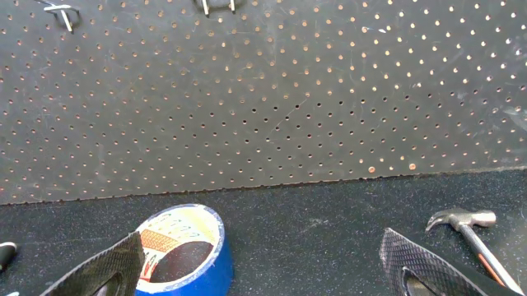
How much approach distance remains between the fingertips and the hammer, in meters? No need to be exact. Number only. 0.12
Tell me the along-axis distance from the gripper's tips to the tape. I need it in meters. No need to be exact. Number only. 0.13
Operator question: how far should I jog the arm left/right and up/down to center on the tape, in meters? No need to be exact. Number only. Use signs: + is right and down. (-0.09, +0.15)
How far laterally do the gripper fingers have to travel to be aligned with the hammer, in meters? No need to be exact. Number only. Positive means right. +0.19
